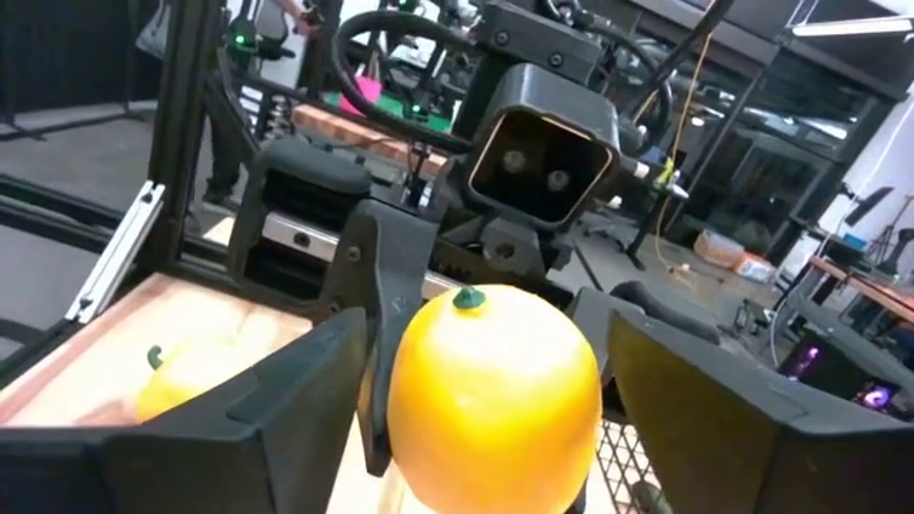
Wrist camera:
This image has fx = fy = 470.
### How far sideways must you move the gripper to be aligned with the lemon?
left: 0.002 m

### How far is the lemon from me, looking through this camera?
0.093 m

